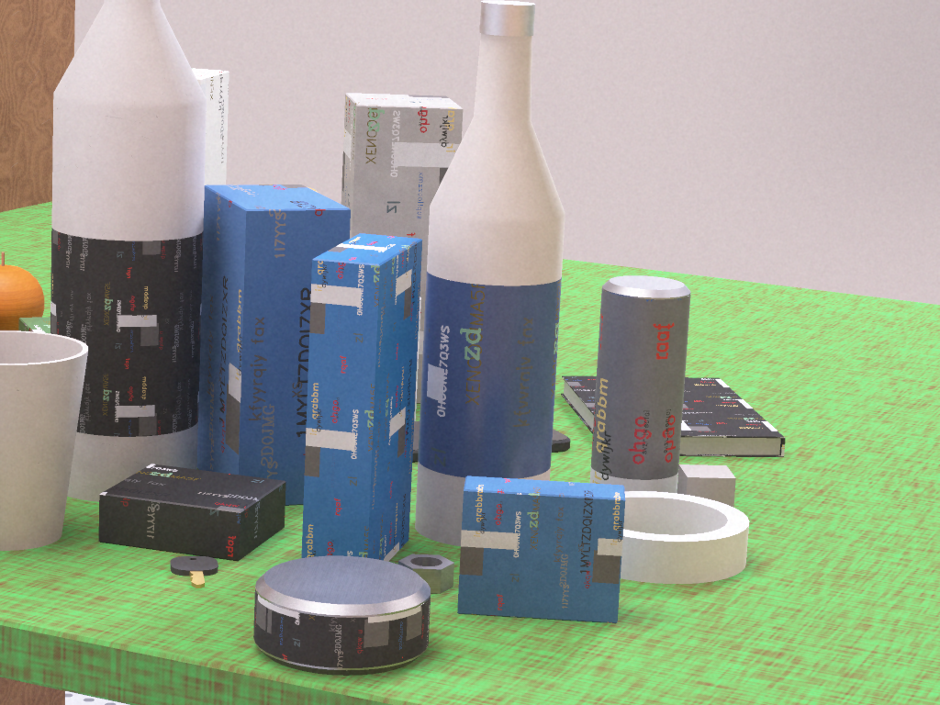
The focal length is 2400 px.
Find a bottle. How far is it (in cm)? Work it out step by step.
Position in the image: (490, 290)
Endpoints: (427, 270), (561, 277)
Apparent span = √((561 − 427)² + (277 − 270)²) = 134 px
Real span ≈ 7.4 cm
Depth = focal length × real span / apparent span = 2400 × 7.4 / 134 = 132.5 cm
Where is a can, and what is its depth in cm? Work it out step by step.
Position in the image: (640, 383)
Endpoints: (633, 490), (647, 276)
Apparent span = √((647 − 633)² + (490 − 276)²) = 214 px
Real span ≈ 12.8 cm
Depth = focal length × real span / apparent span = 2400 × 12.8 / 214 = 143.6 cm
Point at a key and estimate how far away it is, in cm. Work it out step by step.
Position in the image: (195, 568)
Endpoints: (172, 572), (217, 572)
Apparent span = 217 − 172 = 45 px
Real span ≈ 2.4 cm
Depth = focal length × real span / apparent span = 2400 × 2.4 / 45 = 128.0 cm
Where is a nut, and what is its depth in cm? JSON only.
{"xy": [431, 570], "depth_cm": 125.9}
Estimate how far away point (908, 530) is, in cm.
142.6
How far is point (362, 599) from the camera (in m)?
1.135
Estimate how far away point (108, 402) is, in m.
1.387
